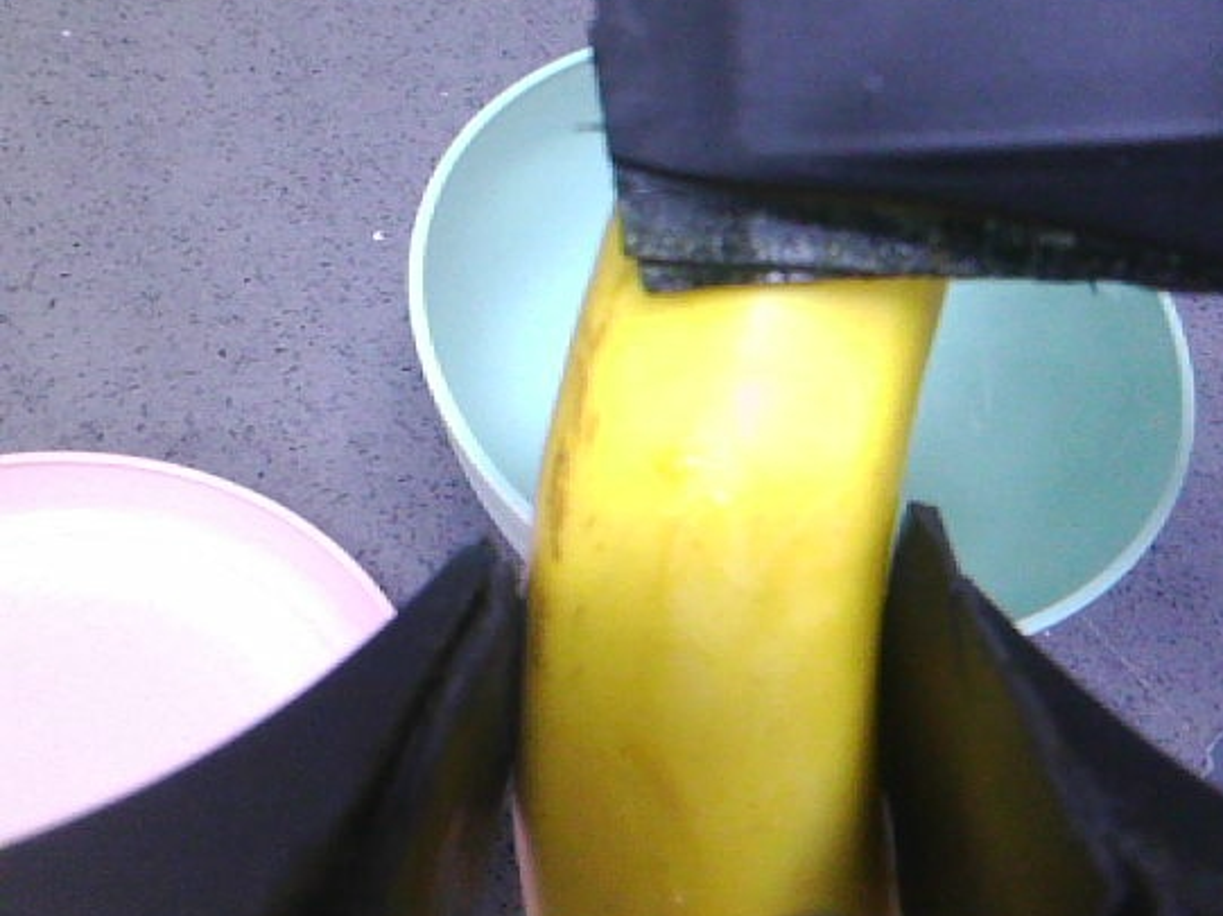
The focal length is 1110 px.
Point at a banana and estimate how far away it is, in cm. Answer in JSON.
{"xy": [731, 435], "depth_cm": 10.4}
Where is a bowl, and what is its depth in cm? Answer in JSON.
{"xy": [1056, 403], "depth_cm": 31.6}
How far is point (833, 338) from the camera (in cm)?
10.7
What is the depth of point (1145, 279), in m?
0.103
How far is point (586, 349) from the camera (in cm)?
11.3
